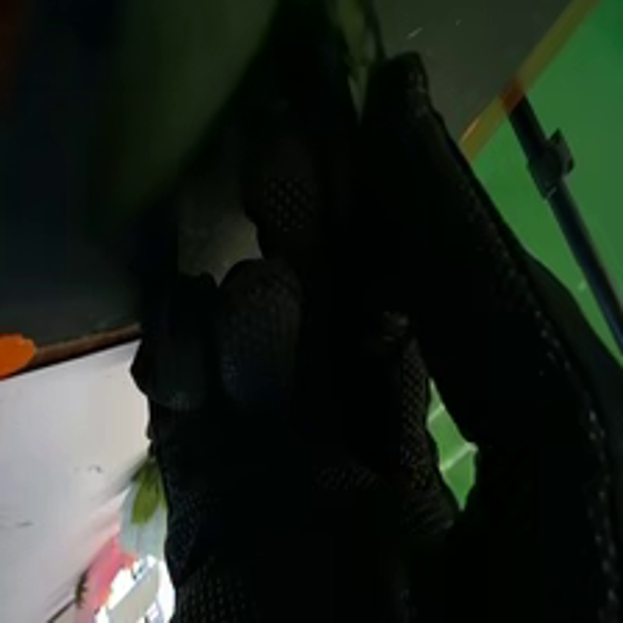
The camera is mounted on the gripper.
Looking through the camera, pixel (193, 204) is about 9.9 centimeters away.
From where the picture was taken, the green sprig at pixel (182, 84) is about 7.3 centimeters away.
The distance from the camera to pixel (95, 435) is 14.6 centimeters.
